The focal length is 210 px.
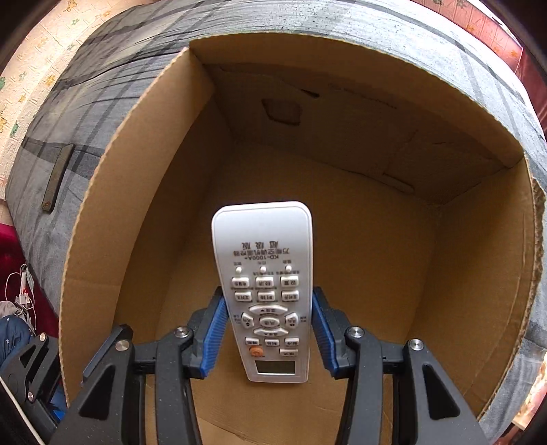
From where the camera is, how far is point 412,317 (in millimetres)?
138

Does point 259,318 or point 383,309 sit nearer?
point 259,318

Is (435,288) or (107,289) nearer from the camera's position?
(107,289)

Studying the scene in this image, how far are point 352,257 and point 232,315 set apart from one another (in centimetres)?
10.0

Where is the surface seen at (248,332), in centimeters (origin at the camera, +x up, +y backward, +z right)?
(-5.5, -11.4, -1.3)

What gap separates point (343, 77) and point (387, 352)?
0.438ft

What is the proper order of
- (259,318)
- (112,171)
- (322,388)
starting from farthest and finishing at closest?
(322,388), (259,318), (112,171)

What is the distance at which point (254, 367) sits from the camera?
0.126 meters

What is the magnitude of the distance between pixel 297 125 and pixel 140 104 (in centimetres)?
10.7

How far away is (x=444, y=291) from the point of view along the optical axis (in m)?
0.109

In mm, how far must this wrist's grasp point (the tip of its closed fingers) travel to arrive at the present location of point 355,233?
83

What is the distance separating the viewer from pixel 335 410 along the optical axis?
0.436ft

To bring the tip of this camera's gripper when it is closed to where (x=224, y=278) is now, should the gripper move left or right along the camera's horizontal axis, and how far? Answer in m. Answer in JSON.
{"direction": "left", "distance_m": 0.024}

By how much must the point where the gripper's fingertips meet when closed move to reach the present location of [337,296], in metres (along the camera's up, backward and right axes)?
(-0.009, -0.023, 0.051)

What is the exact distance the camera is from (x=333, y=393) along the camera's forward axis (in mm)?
137

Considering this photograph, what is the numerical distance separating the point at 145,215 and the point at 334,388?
0.638 ft

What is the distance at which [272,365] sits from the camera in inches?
4.85

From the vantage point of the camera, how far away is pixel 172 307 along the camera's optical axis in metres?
0.168

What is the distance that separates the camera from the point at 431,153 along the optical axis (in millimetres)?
99

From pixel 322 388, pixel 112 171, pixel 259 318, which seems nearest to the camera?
pixel 112 171

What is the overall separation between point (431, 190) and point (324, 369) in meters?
0.171

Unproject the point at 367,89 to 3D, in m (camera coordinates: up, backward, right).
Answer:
(0.079, -0.083, 0.052)

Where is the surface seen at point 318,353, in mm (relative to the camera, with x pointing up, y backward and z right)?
(-91, -145, 38)

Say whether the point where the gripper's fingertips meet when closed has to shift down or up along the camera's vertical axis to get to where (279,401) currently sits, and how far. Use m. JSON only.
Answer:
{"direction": "down", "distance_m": 0.106}

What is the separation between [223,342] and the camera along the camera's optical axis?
0.516 ft

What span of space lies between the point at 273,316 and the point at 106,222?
0.102 metres

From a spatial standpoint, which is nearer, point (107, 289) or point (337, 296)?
point (107, 289)
